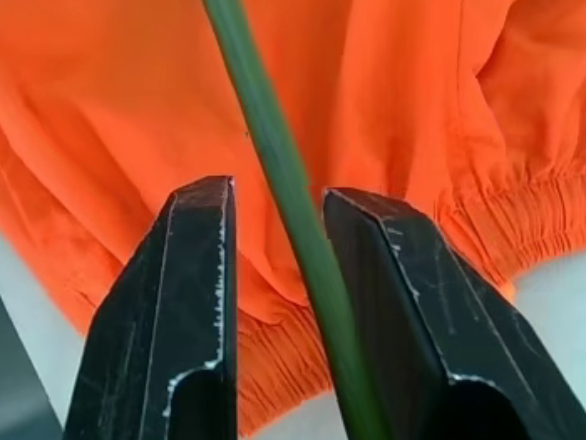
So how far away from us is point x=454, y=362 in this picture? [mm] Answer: 64 mm
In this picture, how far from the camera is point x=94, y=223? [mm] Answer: 193 mm
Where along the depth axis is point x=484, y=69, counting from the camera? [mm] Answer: 196 mm
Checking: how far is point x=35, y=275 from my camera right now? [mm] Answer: 203 mm
